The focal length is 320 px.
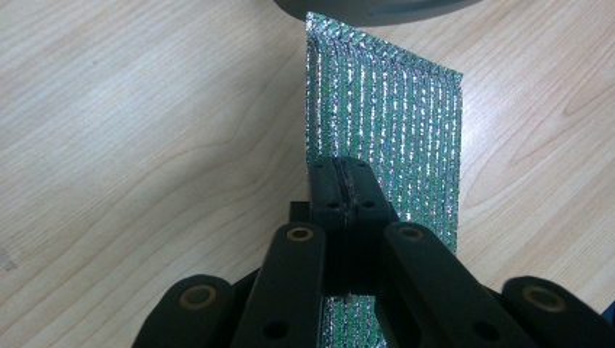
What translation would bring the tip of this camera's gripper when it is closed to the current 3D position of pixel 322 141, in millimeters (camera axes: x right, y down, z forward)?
(-5, -18, 3)

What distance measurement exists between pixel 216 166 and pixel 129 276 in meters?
0.07

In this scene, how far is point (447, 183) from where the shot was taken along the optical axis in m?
0.16

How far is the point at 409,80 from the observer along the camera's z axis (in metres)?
0.14

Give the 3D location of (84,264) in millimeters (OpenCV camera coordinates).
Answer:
(-111, 46, 157)

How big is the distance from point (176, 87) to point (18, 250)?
0.361 feet

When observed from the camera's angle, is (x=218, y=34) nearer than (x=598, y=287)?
Yes

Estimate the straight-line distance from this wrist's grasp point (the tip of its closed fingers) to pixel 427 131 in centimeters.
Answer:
6.8

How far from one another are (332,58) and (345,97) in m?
0.01

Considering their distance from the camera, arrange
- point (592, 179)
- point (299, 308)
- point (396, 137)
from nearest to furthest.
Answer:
point (299, 308) → point (396, 137) → point (592, 179)

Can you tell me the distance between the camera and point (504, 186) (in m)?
0.19

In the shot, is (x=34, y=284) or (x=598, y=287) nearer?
(x=34, y=284)

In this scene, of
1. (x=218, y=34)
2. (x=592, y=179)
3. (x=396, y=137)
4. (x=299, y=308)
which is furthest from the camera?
(x=592, y=179)

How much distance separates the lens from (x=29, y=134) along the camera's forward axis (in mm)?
149

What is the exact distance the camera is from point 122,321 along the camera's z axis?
0.16 meters

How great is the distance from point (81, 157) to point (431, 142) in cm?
17.3

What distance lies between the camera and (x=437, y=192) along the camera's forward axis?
0.527 feet

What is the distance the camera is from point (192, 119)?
0.16m

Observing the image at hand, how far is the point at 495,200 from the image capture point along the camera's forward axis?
189 mm

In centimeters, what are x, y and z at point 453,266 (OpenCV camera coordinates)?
(2.9, 1.8, 6.2)

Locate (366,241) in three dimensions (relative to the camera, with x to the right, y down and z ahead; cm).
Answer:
(1.5, 1.7, 8.0)

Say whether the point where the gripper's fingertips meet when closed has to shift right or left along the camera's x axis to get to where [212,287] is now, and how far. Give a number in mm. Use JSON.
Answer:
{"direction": "left", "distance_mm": 29}

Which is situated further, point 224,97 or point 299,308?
point 224,97

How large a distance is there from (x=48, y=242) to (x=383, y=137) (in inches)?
6.66

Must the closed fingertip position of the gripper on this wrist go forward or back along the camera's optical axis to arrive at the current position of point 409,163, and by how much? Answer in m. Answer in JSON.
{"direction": "forward", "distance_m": 0.034}

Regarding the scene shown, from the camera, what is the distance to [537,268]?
0.20 metres

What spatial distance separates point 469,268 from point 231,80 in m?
0.18
